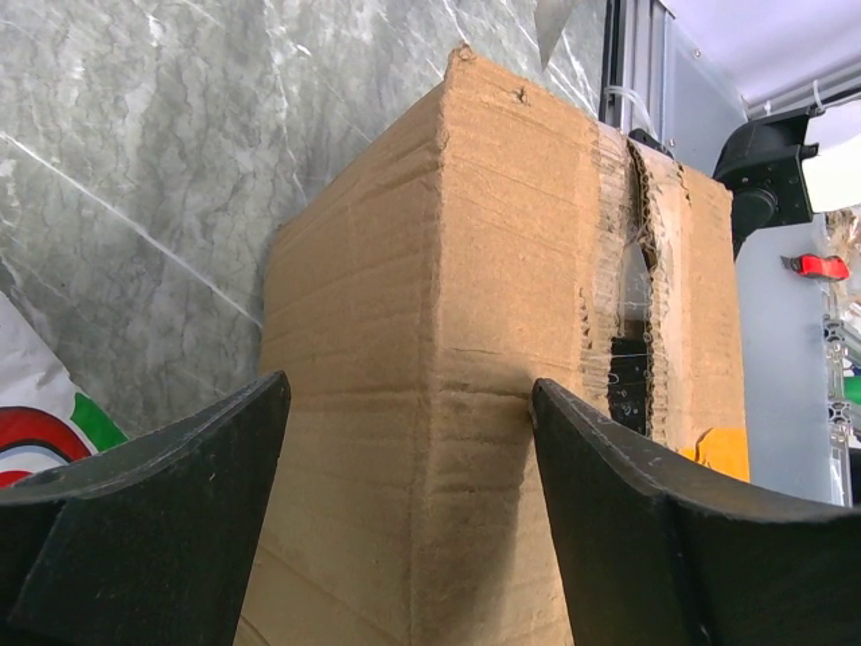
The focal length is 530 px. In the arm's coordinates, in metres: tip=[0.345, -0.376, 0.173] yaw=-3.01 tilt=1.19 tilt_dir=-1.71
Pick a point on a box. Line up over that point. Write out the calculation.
Box: pixel (450, 276)
Spot straight below the gripper: (407, 388)
Error right in the image ≈ -0.005 m, after correcting for the viewing angle (in raw pixels, the point is right of the landing spot)
Error up in the image ≈ 0.025 m
Image right, in the arm's axes = (cos(yaw), sin(yaw)) = (cos(-3.01), sin(-3.01)) = (-0.991, -0.131)
Image up, in the arm's axes = (-sin(yaw), cos(yaw)) = (0.131, -0.991)
Move = error right × image right + error up × image up = -0.005 × (-0.991, -0.131) + 0.025 × (0.131, -0.991) = (0.008, -0.024) m
Target = tip + move = (0.345, -0.376) + (0.008, -0.024) = (0.353, -0.400) m
Distance to move = √(0.008² + (-0.024)²) = 0.025 m
Already lined up (within 0.02 m)? 0.025 ≥ 0.02, so no
